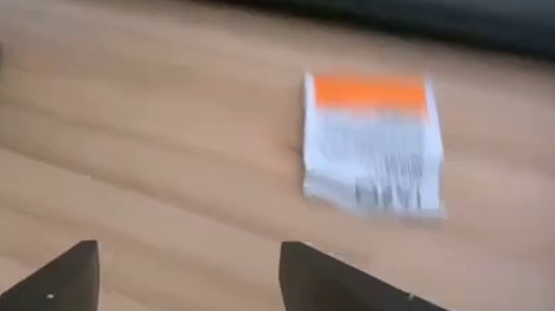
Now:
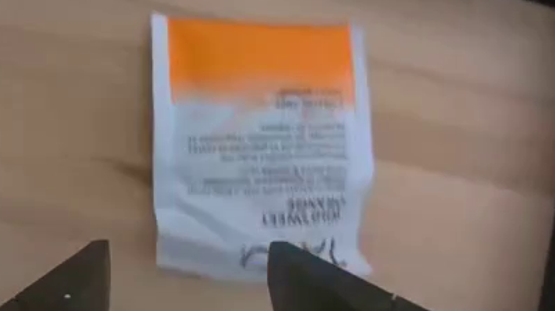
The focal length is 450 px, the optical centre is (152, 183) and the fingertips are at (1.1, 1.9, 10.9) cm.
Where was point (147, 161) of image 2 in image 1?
[300, 143]
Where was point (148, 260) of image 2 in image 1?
[299, 193]
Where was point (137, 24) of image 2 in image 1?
[296, 78]
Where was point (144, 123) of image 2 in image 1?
[299, 125]
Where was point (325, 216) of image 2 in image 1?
[412, 173]
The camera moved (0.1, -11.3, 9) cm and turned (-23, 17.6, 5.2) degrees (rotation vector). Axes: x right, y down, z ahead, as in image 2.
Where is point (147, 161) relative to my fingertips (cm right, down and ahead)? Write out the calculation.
Same point in image 1: (300, 143)
Lens distortion: small
With the camera's turn undone = (300, 143) rotated by (23, -17.6, -5.2) degrees = (151, -59)
Shift in y = -59 − 161 = -220 px
Pixels from centre = -59 − 183 = -242 px
Depth = (focal length × move down − pixels from centre × move ahead) / shift = (450 × (-11.3) − (-242) × 9) / (-220) = (-5085 − (-2178)) / (-220) = -2907 / (-220) = 13.2 cm
Right of the camera = (x − centre x) × depth / focal length = (147 − 152) × 13.2 / 450 = -0.1 cm
Down from the camera = (y − centre y) × depth / focal length = (161 − 183) × 13.2 / 450 = -0.6 cm
Offset = (right, down, depth) − fingertips = (-0.1, -0.6, 13.2) − (1.1, 1.9, 10.9) = (-1.2, -2.5, 2.3) cm
Between the fingers? no
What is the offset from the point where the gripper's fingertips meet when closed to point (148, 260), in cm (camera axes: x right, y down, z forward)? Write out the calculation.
Same point in image 1: (299, 193)
Lens distortion: small
With the camera's turn undone = (299, 193) rotated by (23, -17.6, -5.2) degrees = (152, -1)
Shift in y = -1 − 260 = -261 px
Pixels from centre = -1 − 183 = -184 px
Depth = (focal length × move down − pixels from centre × move ahead) / shift = (450 × (-11.3) − (-184) × 9) / (-261) = (-5085 − (-1656)) / (-261) = -3429 / (-261) = 13.1 cm
Right of the camera = (x − centre x) × depth / focal length = (148 − 152) × 13.1 / 450 = -0.1 cm
Down from the camera = (y − centre y) × depth / focal length = (260 − 183) × 13.1 / 450 = 2.2 cm
Offset = (right, down, depth) − fingertips = (-0.1, 2.2, 13.1) − (1.1, 1.9, 10.9) = (-1.2, 0.3, 2.2) cm
Between the fingers? no
